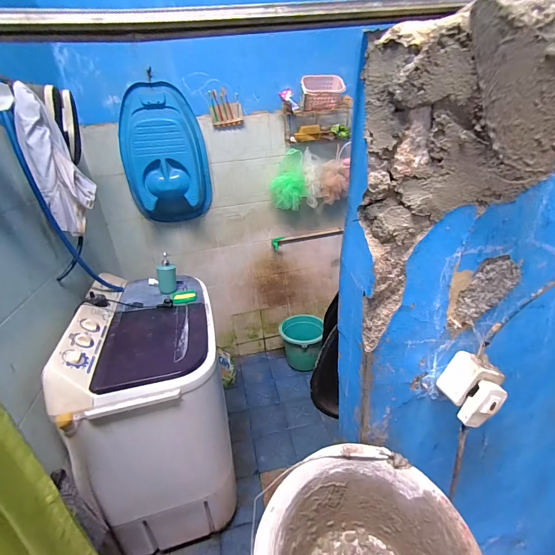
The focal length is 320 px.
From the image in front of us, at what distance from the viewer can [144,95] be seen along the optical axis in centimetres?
158.4

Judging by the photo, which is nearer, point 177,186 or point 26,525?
point 26,525

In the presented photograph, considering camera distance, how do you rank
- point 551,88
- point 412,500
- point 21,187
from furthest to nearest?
1. point 21,187
2. point 412,500
3. point 551,88

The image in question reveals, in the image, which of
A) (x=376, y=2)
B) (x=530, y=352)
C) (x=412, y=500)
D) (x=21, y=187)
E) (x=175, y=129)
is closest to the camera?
(x=376, y=2)

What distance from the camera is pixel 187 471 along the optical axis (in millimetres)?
1187

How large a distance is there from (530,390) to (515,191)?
0.388 metres

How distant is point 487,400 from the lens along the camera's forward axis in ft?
1.324

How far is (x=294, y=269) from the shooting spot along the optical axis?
7.287 ft

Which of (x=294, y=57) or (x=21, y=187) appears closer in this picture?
(x=21, y=187)

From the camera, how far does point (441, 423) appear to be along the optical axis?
509mm

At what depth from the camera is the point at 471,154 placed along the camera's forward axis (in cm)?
32.7

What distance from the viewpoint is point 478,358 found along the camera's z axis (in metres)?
0.437

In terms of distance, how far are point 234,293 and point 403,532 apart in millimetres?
1810

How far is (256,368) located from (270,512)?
6.499 feet

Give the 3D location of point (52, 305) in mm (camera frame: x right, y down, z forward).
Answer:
(-785, 97, 1114)

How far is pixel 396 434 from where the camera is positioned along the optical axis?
19.47 inches

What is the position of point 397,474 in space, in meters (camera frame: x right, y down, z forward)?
(0.168, 0.276, 0.441)

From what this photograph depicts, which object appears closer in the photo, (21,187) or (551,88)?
(551,88)

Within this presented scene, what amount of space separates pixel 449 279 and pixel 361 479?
0.322m

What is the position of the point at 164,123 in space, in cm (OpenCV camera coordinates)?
(-56.2, -77.1, 158.6)

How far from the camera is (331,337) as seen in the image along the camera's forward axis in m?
0.530

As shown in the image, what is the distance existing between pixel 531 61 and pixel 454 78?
5.8 cm

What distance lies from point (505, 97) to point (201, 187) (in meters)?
1.637
